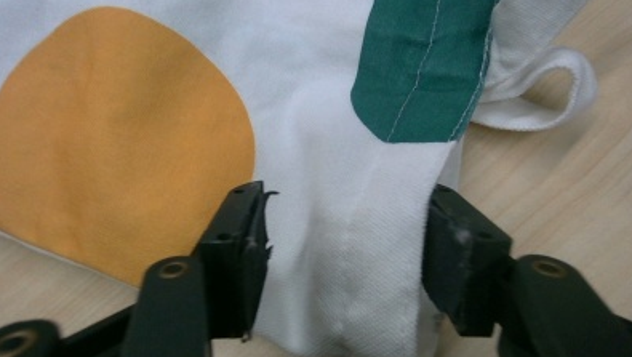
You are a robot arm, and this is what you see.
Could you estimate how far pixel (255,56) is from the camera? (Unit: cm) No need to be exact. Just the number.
15
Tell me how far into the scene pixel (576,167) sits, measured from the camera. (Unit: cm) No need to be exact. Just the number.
13
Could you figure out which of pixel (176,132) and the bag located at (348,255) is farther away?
pixel (176,132)
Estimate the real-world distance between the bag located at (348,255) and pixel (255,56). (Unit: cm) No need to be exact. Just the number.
10
